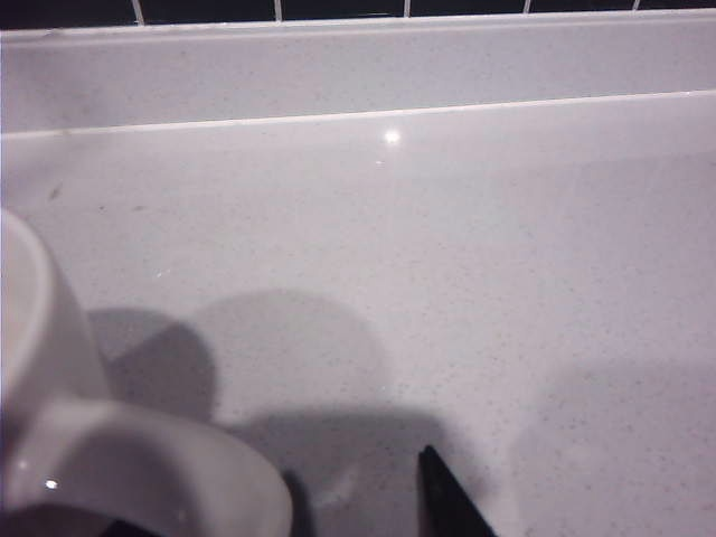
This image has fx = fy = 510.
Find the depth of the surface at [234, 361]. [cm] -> 18.8 centimetres
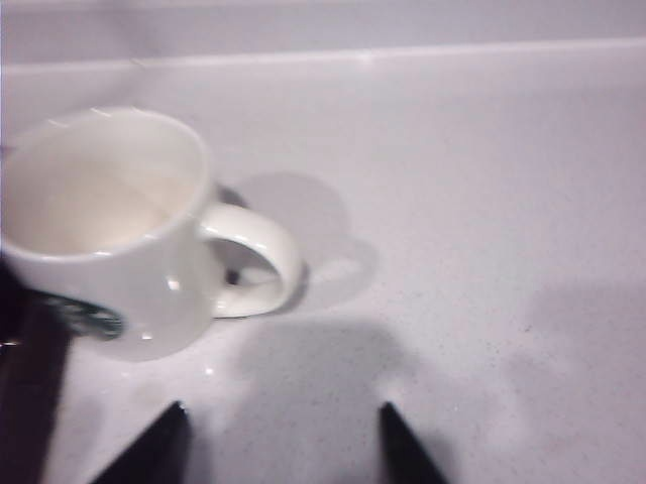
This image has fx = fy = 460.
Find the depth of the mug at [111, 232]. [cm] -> 22.1 centimetres
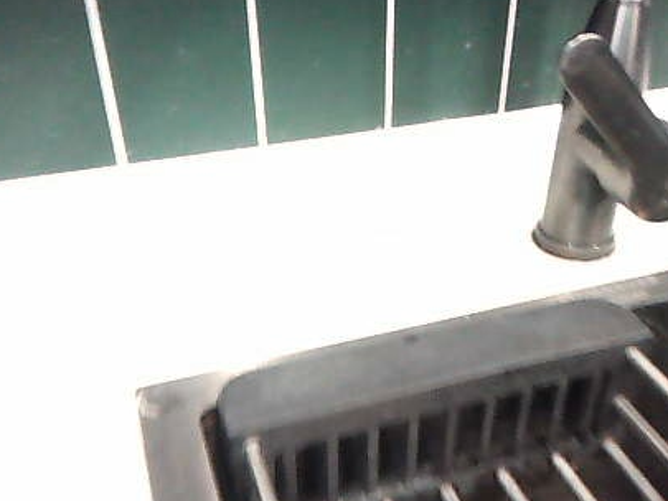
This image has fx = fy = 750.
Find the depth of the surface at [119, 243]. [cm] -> 42.7 centimetres
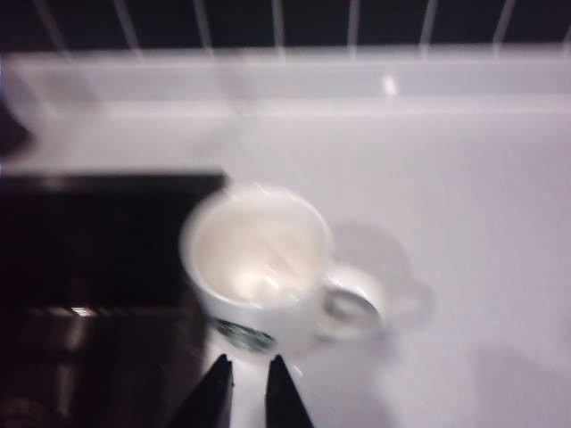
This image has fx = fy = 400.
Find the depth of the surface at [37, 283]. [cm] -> 48.0 centimetres
